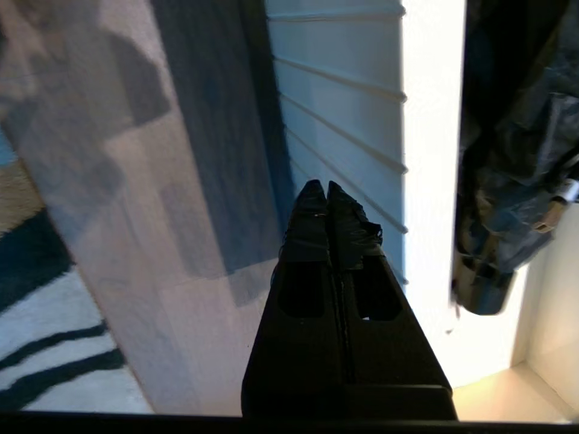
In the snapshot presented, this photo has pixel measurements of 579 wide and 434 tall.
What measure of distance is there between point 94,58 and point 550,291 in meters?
0.528

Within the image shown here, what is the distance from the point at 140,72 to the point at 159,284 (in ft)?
0.964

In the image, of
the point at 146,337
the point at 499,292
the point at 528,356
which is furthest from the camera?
the point at 146,337

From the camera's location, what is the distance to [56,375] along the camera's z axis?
571mm

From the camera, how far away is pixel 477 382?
385 mm

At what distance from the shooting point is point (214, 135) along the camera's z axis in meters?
0.519

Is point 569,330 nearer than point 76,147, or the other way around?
point 569,330

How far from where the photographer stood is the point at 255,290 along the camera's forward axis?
63.3 cm

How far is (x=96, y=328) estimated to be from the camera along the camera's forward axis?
0.560 metres

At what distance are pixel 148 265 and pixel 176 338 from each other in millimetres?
143

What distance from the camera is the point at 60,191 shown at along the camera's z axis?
473 millimetres

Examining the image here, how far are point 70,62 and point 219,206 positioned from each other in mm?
250

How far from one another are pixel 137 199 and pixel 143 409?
379 millimetres

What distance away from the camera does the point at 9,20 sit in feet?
1.288

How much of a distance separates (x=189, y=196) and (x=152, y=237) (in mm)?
77

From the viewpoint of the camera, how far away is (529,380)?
37.9cm

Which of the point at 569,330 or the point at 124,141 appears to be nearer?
the point at 569,330

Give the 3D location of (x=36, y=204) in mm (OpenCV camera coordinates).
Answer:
(-305, -16, 466)

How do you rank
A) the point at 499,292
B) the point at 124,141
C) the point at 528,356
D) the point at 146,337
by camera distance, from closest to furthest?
the point at 499,292
the point at 528,356
the point at 124,141
the point at 146,337

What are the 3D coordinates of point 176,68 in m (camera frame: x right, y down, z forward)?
(-0.138, -0.182, 0.475)

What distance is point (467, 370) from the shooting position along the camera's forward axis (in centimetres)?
37.5

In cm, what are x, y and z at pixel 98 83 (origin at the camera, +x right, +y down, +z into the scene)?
(-22.5, -15.7, 45.5)

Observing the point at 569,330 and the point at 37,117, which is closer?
the point at 569,330
